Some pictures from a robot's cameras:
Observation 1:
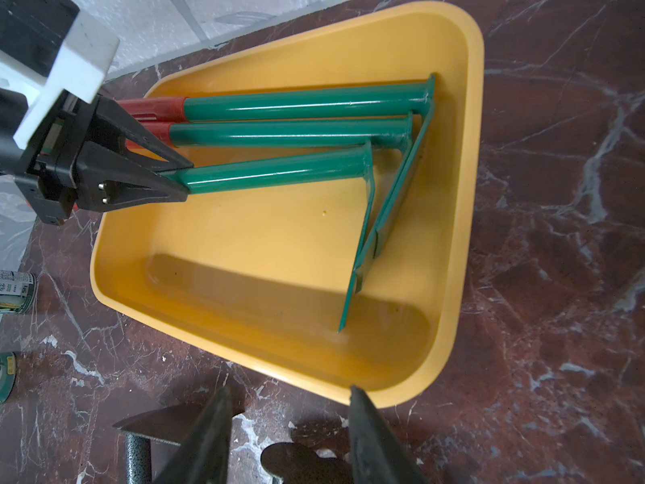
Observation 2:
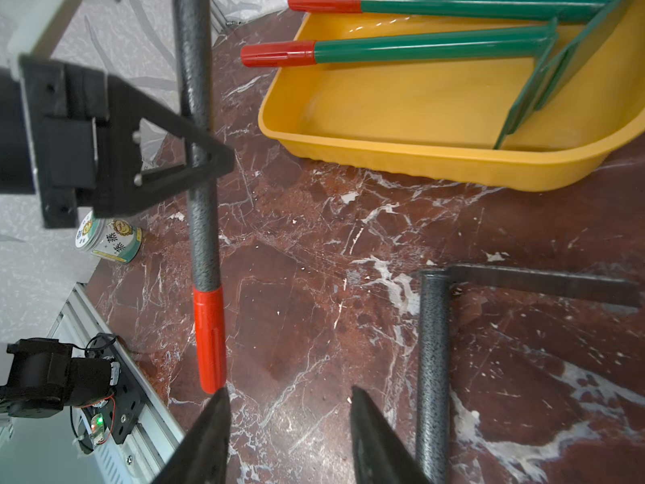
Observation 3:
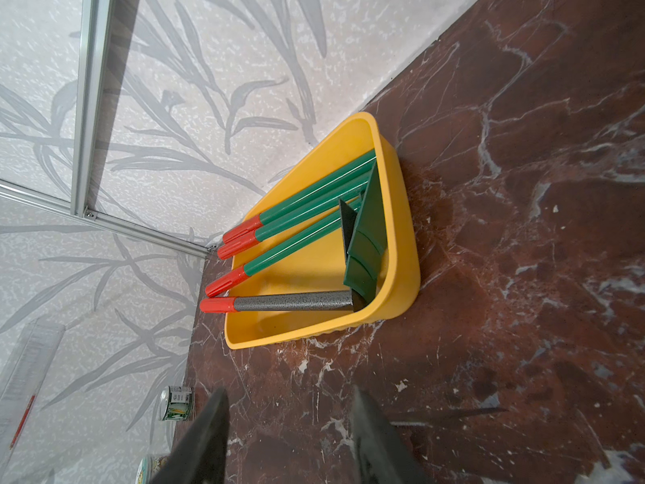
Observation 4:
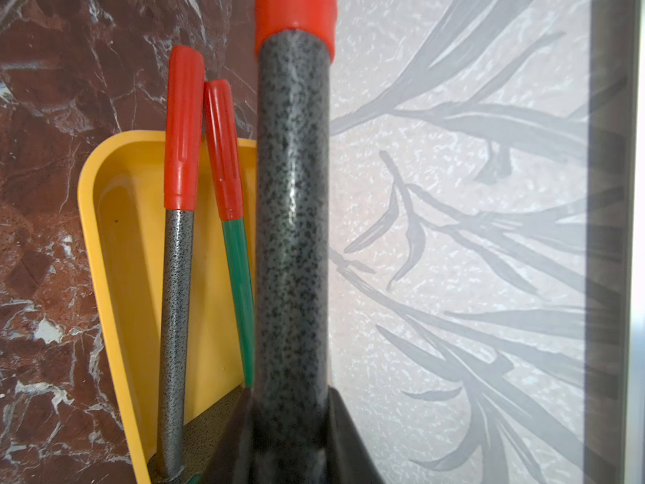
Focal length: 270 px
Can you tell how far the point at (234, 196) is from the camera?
9.7 inches
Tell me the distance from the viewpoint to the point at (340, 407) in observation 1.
8.8 inches
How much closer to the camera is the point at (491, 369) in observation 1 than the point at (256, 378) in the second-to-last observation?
10.9 inches
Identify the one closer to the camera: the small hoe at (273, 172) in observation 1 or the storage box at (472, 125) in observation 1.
the storage box
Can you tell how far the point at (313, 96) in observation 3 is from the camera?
19.6 inches
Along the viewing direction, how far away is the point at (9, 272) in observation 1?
16.3 inches
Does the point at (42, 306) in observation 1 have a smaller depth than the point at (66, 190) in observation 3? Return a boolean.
true
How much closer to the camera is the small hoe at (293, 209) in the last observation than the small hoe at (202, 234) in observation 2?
4.9 inches
